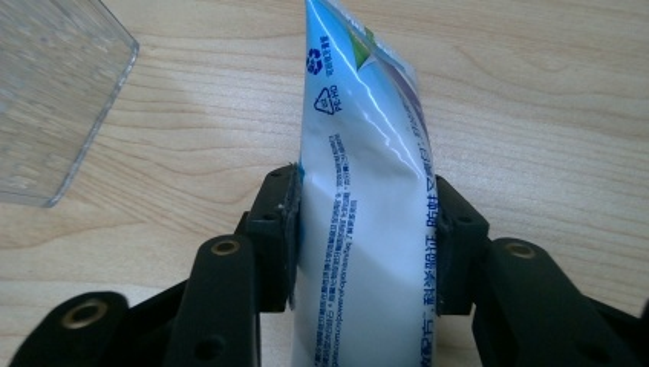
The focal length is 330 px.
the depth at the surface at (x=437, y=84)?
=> 12.4 centimeters
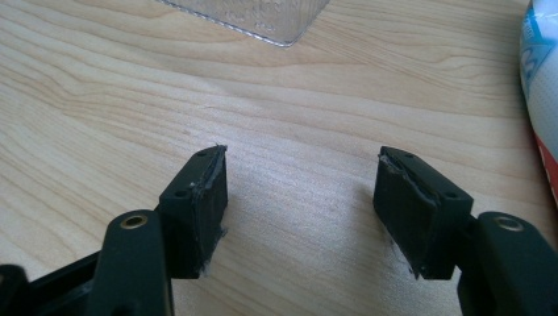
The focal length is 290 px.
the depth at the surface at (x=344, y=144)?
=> 12.0 centimeters
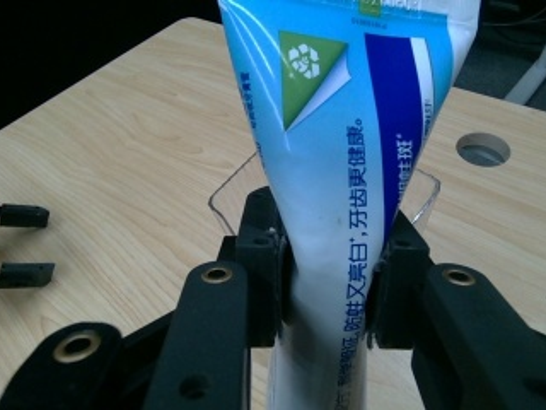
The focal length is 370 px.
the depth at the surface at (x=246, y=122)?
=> 44.7 centimeters
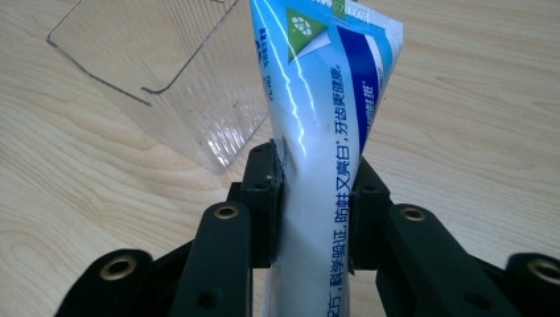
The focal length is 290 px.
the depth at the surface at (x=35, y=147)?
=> 28.1 centimeters
